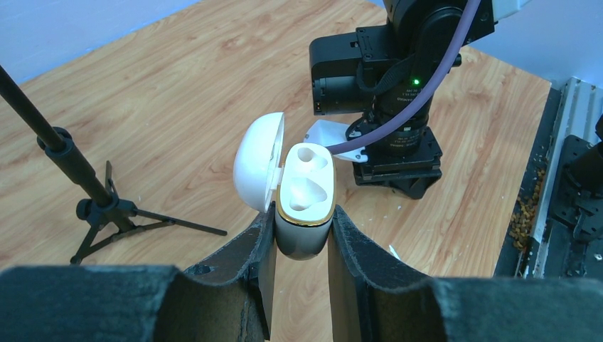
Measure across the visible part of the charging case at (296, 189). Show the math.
Physical span ≈ 5.0 cm
Endpoints: (249, 127), (328, 232)
Span in the image = √((328 − 249)² + (232 − 127)²) = 131 px
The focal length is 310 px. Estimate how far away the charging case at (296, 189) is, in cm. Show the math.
Depth = focal length × physical span / span in the image = 310 × 5.0 / 131 = 11.8 cm
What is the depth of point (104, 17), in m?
0.516
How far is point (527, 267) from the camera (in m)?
0.389
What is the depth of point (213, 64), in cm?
54.1
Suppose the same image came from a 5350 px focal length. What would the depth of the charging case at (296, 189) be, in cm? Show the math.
Depth = focal length × physical span / span in the image = 5350 × 5.0 / 131 = 204.2 cm
